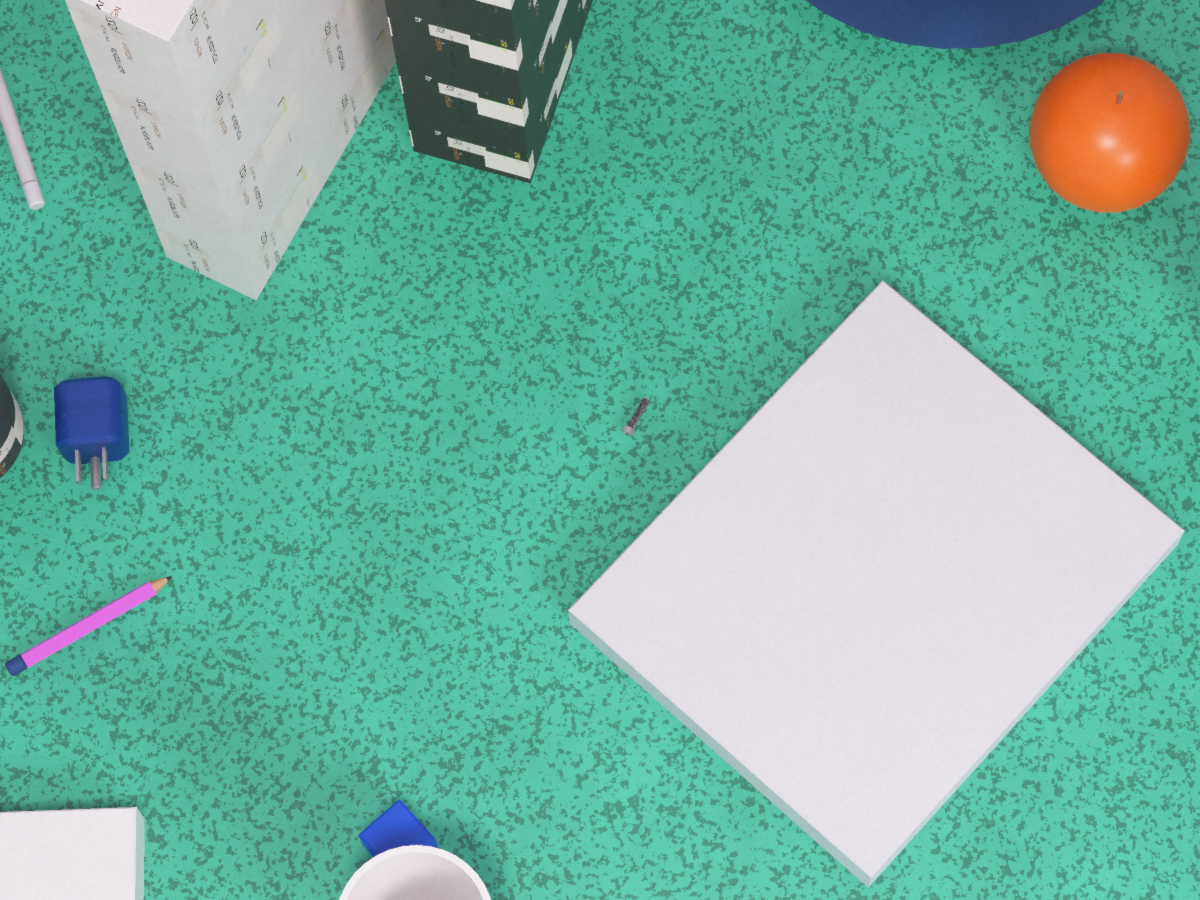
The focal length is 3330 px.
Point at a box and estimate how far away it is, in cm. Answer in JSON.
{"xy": [875, 580], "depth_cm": 153.8}
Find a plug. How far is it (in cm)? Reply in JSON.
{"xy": [91, 424], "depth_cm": 156.2}
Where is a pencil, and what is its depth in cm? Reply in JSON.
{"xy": [84, 626], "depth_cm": 155.8}
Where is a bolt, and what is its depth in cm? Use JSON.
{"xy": [635, 418], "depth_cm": 158.7}
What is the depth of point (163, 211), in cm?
155.7
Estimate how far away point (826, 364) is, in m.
1.572
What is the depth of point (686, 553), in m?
1.544
